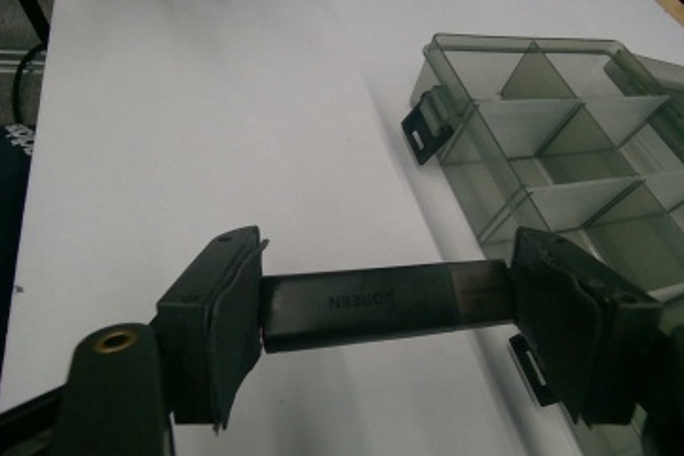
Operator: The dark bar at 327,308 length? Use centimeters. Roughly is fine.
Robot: 5 cm
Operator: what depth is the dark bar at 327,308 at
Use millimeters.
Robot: 81 mm
